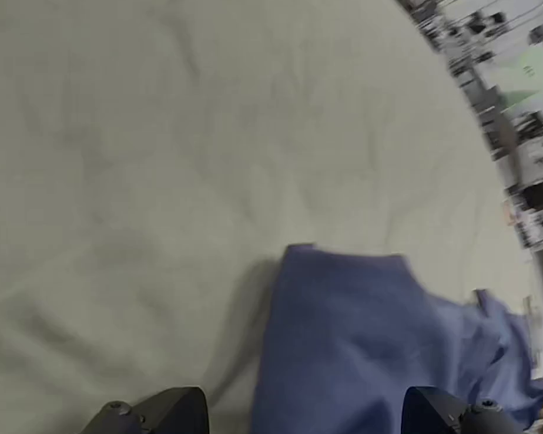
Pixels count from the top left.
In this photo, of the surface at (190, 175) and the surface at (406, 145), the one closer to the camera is the surface at (190, 175).
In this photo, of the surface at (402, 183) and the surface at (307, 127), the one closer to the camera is the surface at (307, 127).
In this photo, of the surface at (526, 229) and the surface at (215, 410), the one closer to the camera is the surface at (215, 410).
